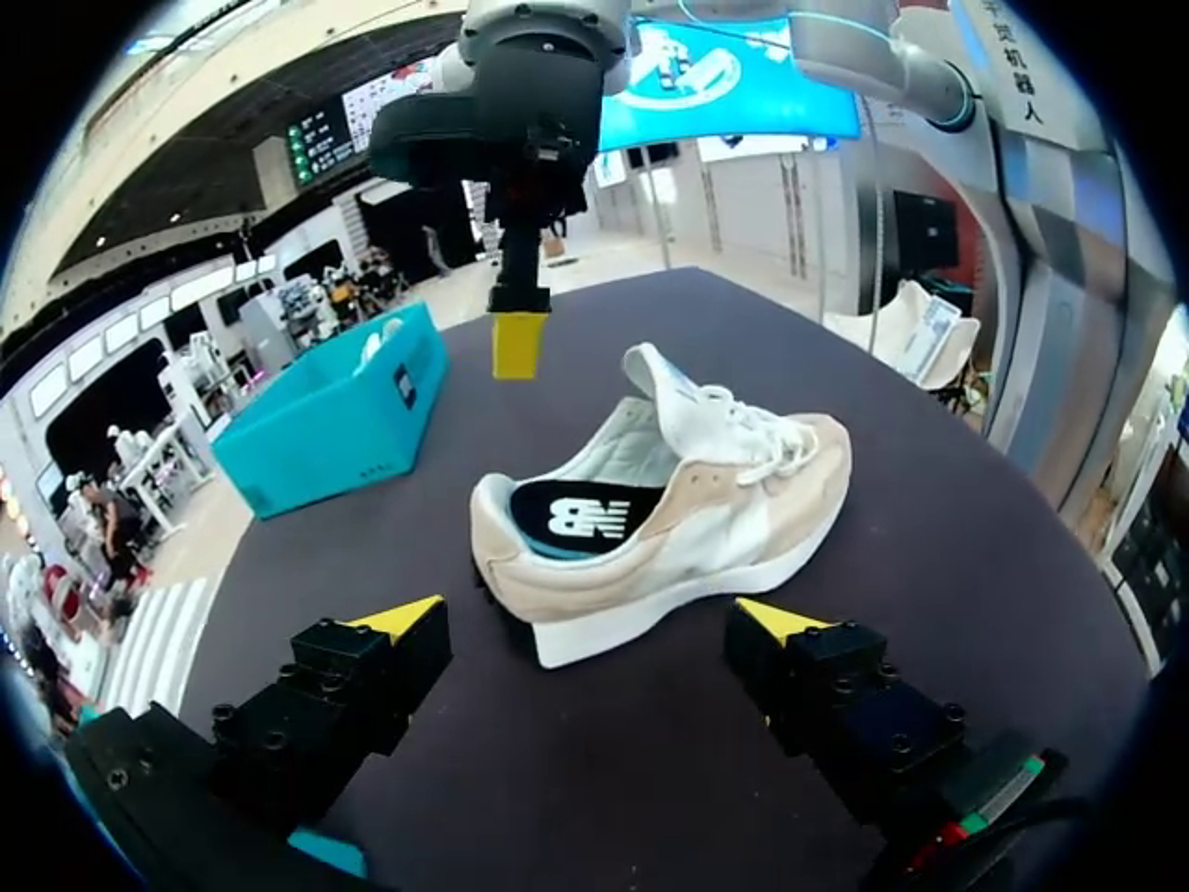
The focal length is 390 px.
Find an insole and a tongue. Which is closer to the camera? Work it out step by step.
Insole: at (567, 519), depth ≈ 20.9 cm
Tongue: at (695, 432), depth ≈ 18.4 cm
Depths: 18.4 < 20.9
Closer to the camera: tongue
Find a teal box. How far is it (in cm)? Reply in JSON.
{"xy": [337, 426], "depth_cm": 38.9}
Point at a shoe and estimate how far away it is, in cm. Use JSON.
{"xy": [699, 493], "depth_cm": 18.5}
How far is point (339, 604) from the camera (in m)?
0.29
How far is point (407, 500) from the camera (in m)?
0.40
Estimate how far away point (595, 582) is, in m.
0.18
